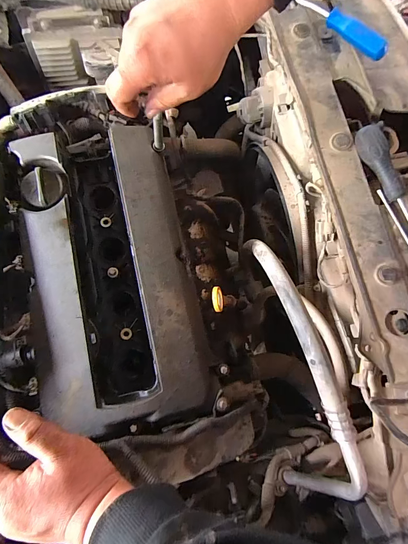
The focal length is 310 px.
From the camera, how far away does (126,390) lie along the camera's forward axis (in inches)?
16.43

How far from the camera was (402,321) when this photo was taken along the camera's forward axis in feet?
1.244

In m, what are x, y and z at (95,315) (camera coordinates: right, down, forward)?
(-0.151, 0.060, 0.424)

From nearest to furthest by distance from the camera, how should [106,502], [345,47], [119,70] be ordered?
[106,502]
[119,70]
[345,47]

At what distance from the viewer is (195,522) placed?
24.4 centimetres

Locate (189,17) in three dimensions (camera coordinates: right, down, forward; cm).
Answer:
(-1.3, -22.7, 27.4)

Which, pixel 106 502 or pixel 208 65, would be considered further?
pixel 208 65

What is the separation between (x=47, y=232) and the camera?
38.8 centimetres

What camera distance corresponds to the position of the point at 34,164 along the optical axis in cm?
41.5

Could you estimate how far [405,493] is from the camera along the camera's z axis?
342 mm

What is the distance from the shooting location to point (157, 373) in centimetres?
36.9

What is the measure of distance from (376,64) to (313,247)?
0.902ft

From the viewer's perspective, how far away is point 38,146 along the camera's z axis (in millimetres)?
413

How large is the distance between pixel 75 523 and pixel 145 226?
317 mm

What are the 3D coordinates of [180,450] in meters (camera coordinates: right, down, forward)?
(-0.027, 0.207, 0.352)

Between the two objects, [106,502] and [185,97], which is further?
[185,97]

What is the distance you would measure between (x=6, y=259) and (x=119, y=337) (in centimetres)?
18.9

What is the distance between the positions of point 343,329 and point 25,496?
45.6cm

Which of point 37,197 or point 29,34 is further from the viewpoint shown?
point 29,34

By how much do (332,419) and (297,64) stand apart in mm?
484

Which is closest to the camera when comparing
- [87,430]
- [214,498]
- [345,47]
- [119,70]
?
[119,70]

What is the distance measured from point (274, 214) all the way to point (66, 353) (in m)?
0.456

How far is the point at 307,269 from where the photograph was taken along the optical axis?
53.0 cm
